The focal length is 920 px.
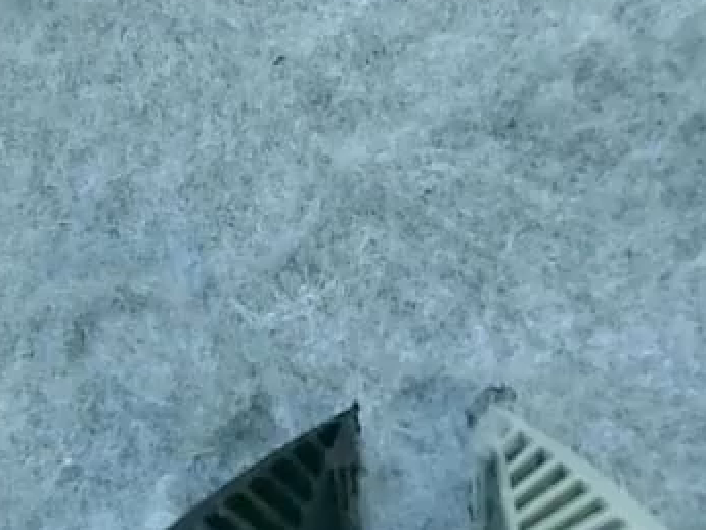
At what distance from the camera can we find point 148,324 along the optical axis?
15.1 centimetres

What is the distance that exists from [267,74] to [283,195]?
0.019 meters

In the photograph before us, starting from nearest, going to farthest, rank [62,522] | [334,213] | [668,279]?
[668,279] → [334,213] → [62,522]

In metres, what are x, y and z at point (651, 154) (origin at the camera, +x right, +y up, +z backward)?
(0.038, 0.014, -0.117)

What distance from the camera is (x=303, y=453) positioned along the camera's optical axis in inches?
4.63

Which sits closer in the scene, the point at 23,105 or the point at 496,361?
the point at 496,361

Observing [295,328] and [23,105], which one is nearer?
[295,328]

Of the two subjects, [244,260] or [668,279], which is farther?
[244,260]

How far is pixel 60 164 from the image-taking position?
16.1cm

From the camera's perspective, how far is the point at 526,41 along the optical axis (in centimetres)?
12.5

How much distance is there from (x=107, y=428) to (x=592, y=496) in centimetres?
8.5

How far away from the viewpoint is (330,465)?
11.6 centimetres

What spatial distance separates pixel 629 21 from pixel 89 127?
89mm

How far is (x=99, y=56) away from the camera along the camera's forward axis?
158 mm

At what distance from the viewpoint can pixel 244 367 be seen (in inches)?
5.64

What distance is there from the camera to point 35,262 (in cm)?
16.3

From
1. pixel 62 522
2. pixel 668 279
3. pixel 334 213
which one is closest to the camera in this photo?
pixel 668 279

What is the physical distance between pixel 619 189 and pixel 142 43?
0.267ft

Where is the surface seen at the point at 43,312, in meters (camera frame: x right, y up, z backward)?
(-0.053, -0.008, -0.161)

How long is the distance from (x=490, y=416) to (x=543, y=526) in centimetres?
2.4

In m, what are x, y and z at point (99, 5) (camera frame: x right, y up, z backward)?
(-0.042, 0.043, -0.158)

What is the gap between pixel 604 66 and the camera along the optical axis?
121 mm

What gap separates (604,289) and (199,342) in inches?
2.52
